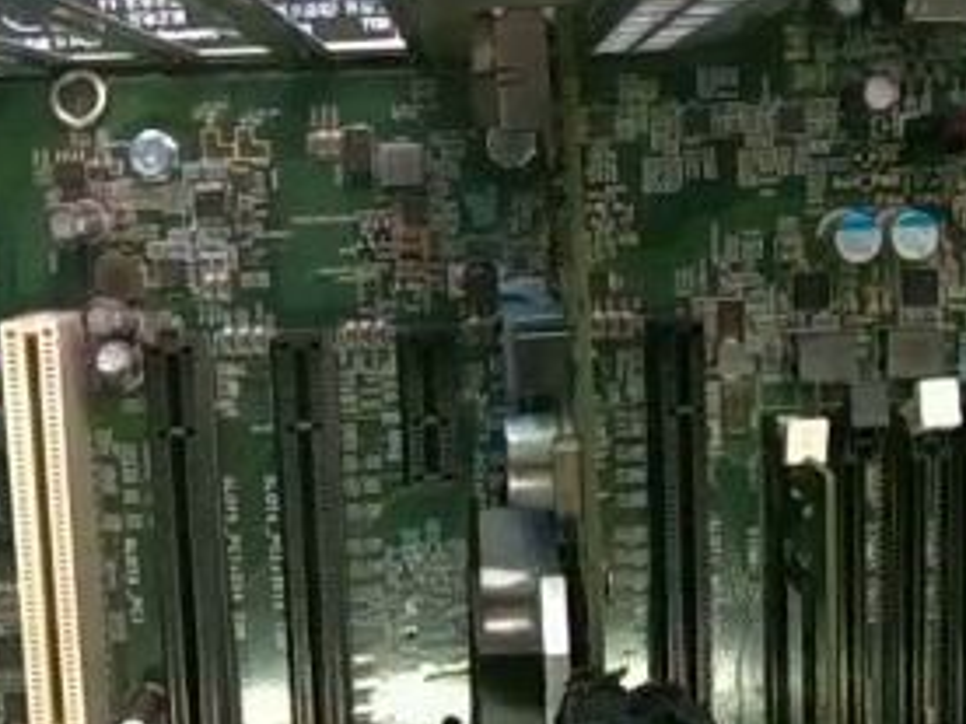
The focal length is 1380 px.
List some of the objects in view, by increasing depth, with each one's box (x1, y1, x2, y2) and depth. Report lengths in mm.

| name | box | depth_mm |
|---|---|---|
| silver capacitor | [91, 339, 144, 395] | 217 |
| black PCIe slot | [396, 325, 462, 486] | 229 |
| black PCIe slot | [644, 318, 710, 700] | 229 |

